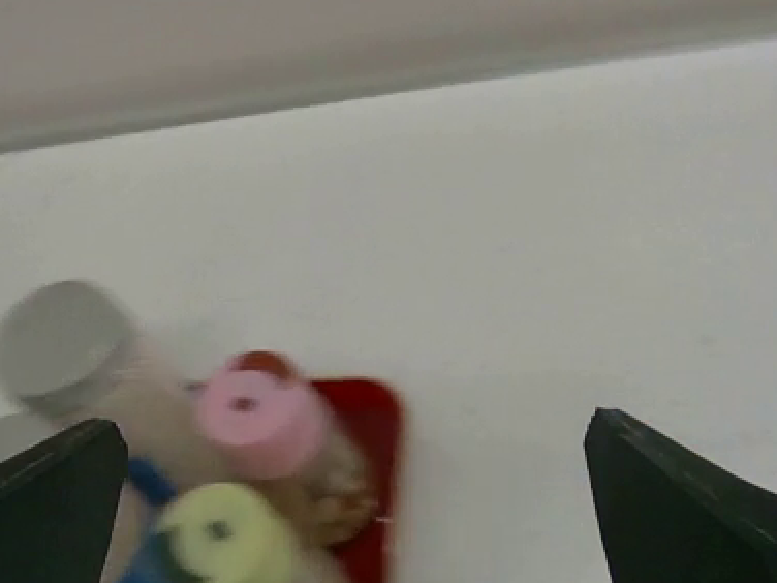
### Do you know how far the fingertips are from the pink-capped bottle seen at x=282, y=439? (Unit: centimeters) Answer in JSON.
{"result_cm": 19.0}

